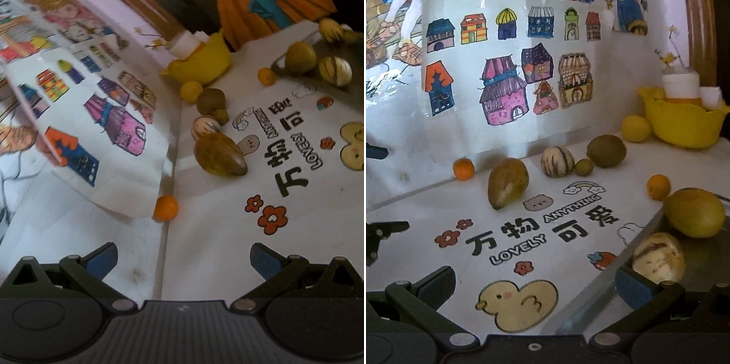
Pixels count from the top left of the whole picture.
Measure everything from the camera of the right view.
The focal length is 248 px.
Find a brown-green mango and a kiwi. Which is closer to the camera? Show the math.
Brown-green mango: at (507, 182), depth ~ 31.0 cm
Kiwi: at (606, 151), depth ~ 37.5 cm
Depths: 31.0 < 37.5
Closer: brown-green mango
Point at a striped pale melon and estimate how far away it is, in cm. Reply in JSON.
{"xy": [658, 257], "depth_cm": 17.8}
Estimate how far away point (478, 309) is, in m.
0.205
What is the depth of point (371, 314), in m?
0.058
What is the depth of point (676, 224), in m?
0.240
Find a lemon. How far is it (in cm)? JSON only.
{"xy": [635, 128], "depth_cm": 45.3}
